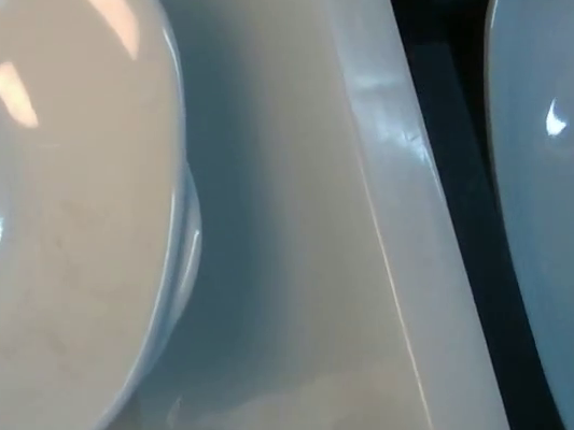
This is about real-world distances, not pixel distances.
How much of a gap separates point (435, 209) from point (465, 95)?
20.2cm

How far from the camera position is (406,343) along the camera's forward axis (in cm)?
20.4

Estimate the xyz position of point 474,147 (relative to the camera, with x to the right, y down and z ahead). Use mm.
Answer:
(72, -26, 399)

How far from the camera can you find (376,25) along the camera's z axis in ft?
0.722

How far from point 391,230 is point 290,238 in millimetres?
28

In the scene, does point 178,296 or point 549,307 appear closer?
point 178,296

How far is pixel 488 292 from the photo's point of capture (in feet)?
1.253

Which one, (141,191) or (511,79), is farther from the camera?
(511,79)

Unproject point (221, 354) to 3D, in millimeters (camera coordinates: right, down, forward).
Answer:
(-18, 38, 264)

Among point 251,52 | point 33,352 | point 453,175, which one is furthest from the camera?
point 453,175

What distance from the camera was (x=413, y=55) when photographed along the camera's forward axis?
0.401m

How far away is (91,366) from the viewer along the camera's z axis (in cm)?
18.1

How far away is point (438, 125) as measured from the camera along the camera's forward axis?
393 millimetres

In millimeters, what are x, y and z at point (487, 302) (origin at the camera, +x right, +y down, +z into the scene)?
(74, 34, 381)

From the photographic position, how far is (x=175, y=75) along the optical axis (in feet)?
0.654

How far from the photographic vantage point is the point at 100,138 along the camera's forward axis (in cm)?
20.0

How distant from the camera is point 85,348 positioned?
0.183 m

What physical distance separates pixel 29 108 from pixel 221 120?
0.175 feet

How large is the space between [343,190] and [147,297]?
0.050 meters

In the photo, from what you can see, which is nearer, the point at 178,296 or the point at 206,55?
the point at 178,296

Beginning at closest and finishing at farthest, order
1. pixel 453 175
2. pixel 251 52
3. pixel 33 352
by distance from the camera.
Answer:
pixel 33 352
pixel 251 52
pixel 453 175

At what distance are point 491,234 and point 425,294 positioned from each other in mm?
187
